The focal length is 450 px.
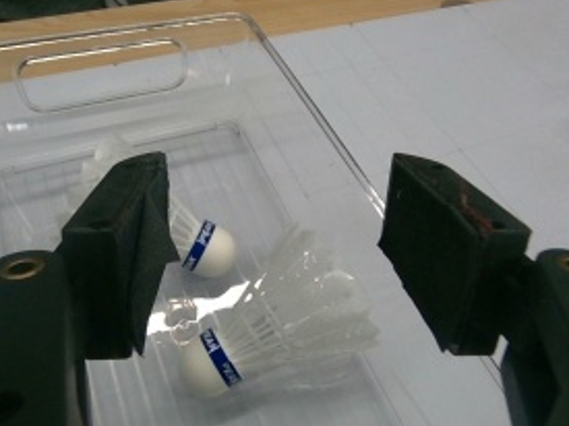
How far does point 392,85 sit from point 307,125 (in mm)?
160

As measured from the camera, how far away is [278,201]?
266 millimetres

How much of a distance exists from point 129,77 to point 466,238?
283 mm

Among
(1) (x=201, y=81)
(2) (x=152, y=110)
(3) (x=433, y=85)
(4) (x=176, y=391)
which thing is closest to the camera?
(4) (x=176, y=391)

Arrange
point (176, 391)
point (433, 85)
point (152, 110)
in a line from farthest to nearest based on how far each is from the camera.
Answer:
1. point (433, 85)
2. point (152, 110)
3. point (176, 391)

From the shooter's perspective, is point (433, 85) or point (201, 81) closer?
point (201, 81)

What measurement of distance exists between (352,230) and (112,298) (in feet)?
0.648

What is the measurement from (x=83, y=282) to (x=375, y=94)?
0.298m

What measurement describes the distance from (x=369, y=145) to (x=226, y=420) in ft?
0.637

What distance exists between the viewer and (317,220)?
263mm

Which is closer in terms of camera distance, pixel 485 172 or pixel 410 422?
pixel 410 422

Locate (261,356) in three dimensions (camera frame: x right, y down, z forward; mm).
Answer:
(-10, 59, 183)

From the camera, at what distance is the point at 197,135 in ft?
0.938

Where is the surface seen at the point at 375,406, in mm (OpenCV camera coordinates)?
(41, 89, 208)

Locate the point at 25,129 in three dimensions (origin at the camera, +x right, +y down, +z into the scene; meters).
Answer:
(-0.159, -0.052, 0.266)

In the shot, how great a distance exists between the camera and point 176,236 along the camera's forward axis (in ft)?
0.689

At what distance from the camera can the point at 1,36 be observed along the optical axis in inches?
13.38

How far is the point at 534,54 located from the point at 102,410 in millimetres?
425

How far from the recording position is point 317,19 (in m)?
0.415

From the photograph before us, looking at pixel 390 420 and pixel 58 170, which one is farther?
pixel 58 170

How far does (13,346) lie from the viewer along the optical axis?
0.056 m

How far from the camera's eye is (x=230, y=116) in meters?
0.300

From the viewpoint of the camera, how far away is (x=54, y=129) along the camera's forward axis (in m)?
0.270
